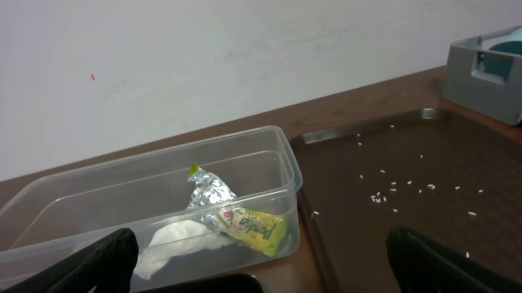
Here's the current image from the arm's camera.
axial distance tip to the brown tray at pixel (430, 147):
279 millimeters
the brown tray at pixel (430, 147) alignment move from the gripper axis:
248 millimeters to the right; 101 millimeters down
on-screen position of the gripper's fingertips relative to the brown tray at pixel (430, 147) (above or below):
below
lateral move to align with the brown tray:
248 millimeters to the right
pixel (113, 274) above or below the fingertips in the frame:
below
